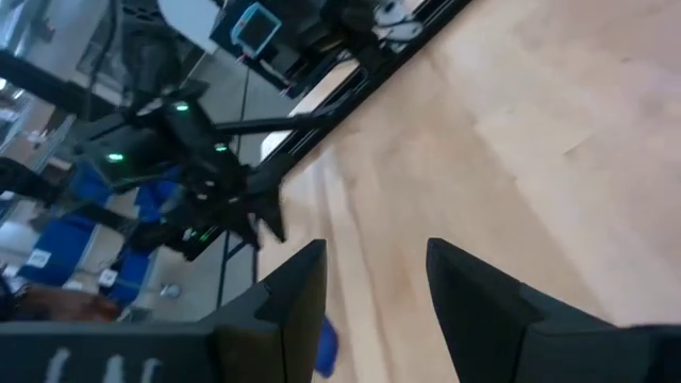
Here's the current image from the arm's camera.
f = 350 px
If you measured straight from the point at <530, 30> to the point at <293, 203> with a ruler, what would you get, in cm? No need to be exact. 43cm
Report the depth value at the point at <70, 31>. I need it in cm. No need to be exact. 398cm
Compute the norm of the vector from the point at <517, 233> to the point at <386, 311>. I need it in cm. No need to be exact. 16cm
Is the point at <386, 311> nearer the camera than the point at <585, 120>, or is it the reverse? The point at <585, 120>
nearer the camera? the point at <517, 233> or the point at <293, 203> The point at <517, 233>
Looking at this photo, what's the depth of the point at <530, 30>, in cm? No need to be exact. 40cm
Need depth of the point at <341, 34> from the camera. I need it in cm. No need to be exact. 52cm
